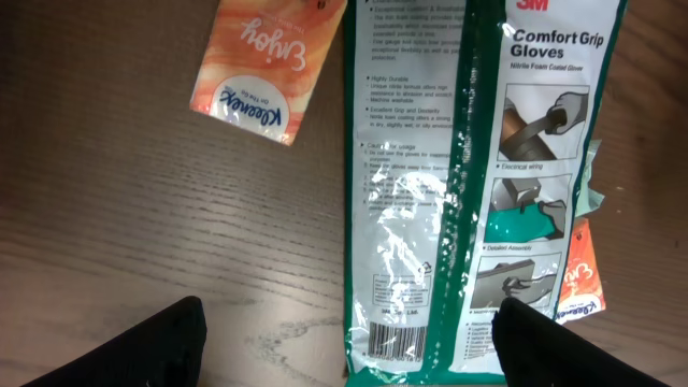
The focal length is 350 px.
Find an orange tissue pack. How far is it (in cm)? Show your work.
Position in the image: (273, 36)
Opposite edges: (212, 34), (319, 73)
Size in the image = sqrt((319 - 212)^2 + (73 - 34)^2) = 114 px
True size: about 5.0 cm
Depth = focal length * true size / size in the image = 350 * 5.0 / 114 = 15.4 cm
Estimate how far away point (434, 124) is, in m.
0.177
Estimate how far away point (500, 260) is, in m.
0.199
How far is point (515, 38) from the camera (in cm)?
16.6
